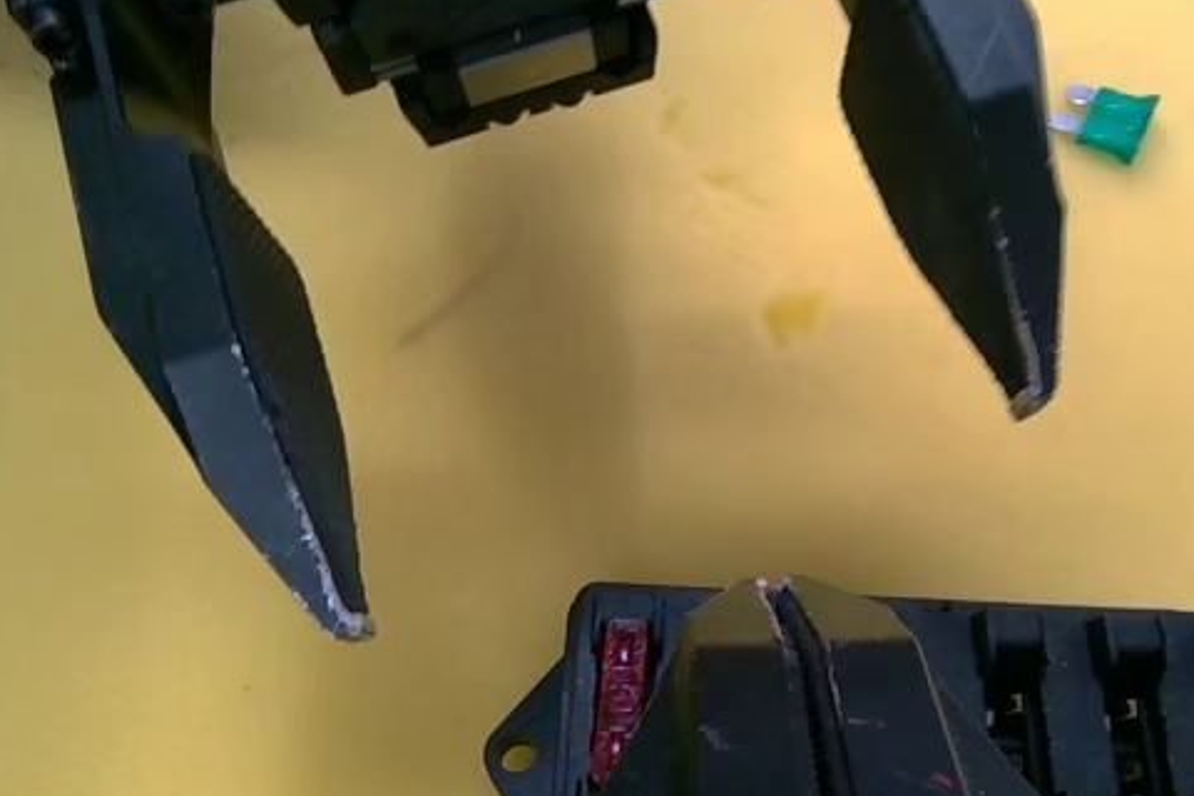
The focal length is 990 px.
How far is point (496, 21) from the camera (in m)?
0.116
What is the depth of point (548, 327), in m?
0.167
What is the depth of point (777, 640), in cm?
7.9
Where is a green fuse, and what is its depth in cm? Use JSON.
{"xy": [1118, 120], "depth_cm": 19.0}
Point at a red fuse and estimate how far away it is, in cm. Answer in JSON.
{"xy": [625, 645], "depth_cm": 12.9}
